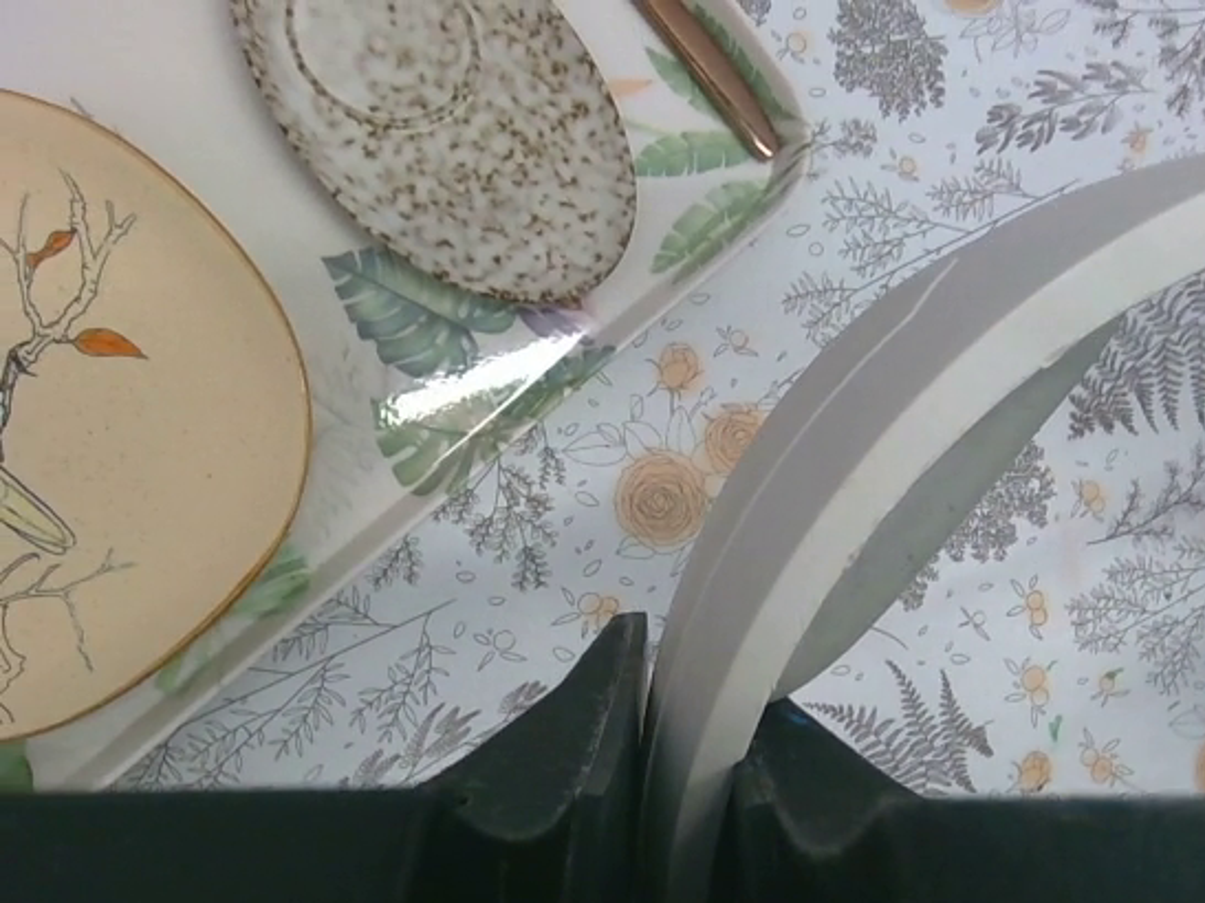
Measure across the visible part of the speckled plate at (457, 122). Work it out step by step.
True size ≈ 12.2 cm
Edges: (296, 150), (628, 150)
Size in the image = 628 − 296 = 332 px
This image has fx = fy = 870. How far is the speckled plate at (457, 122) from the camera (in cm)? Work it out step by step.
Depth = focal length × true size / size in the image = 870 × 12.2 / 332 = 32.0 cm
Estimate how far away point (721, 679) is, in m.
0.09
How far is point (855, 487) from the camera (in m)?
0.09
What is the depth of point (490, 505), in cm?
34.1
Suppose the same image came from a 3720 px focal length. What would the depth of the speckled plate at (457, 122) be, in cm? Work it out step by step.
Depth = focal length × true size / size in the image = 3720 × 12.2 / 332 = 136.7 cm
